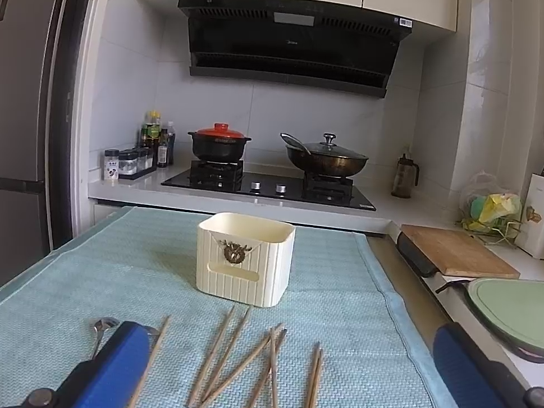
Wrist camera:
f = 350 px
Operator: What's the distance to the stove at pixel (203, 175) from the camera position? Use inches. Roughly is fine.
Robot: 51 inches.
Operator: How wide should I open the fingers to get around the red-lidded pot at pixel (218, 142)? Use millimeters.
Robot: 207 millimeters.
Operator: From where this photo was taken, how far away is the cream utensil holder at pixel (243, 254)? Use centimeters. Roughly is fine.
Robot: 59 centimeters.
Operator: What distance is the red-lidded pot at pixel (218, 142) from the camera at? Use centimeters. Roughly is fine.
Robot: 126 centimeters.
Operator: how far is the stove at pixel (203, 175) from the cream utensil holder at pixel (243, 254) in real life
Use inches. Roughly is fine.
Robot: 31 inches.
